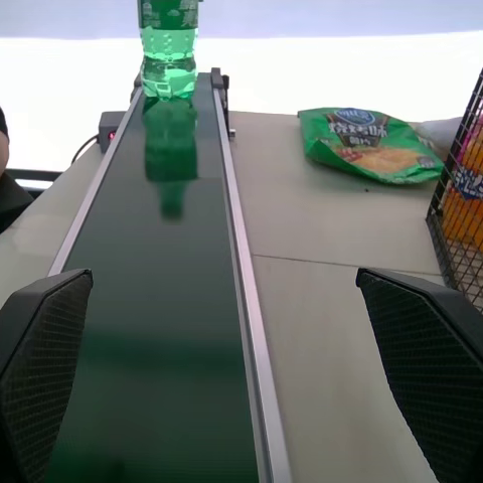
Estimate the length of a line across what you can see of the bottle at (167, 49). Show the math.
Real span ≈ 5.3 cm
Opposite edges: (144, 49), (193, 49)
Span in pixels = 193 − 144 = 49 px
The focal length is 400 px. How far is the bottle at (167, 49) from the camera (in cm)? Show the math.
Distance from the camera = focal length × real span / span in pixels = 400 × 5.3 / 49 = 43.3 cm
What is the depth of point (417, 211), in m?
0.370
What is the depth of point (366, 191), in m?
0.402
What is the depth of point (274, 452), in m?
0.117
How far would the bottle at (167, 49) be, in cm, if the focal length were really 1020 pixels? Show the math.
Distance from the camera = focal length × real span / span in pixels = 1020 × 5.3 / 49 = 110.3 cm
